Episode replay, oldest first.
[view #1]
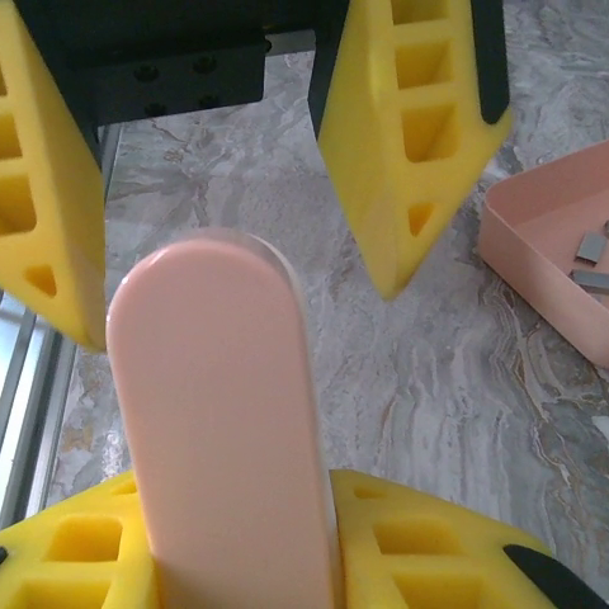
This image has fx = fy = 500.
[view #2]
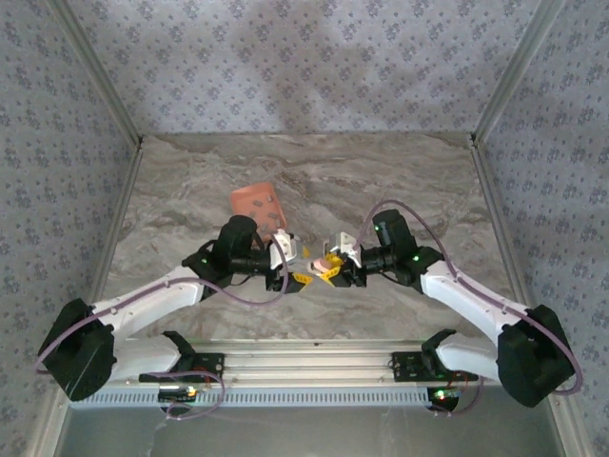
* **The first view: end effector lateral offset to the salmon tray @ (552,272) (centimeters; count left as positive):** -16.3
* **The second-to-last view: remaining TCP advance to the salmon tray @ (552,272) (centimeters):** 17.7
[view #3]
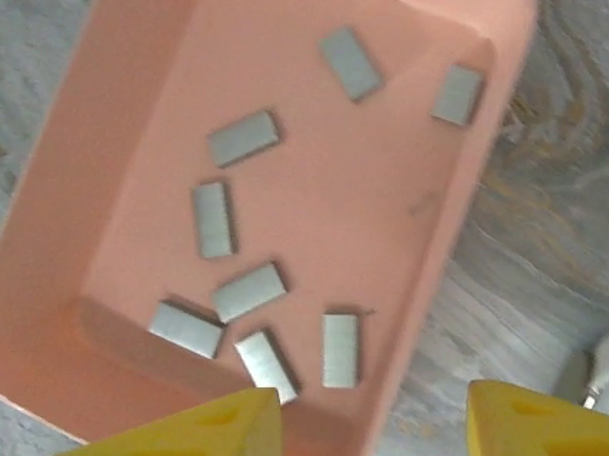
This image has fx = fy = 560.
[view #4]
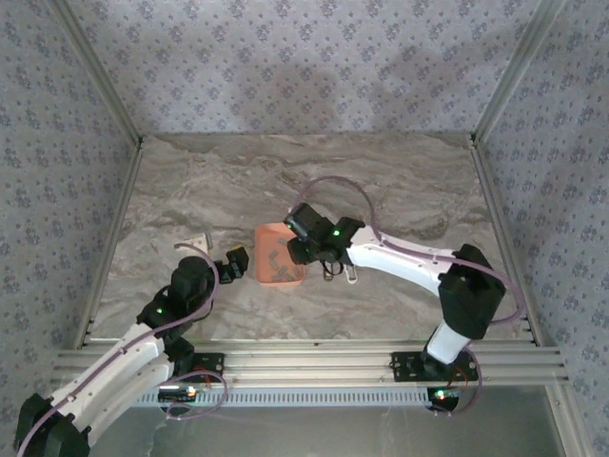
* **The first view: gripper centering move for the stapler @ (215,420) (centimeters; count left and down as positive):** (0.5, -3.7)
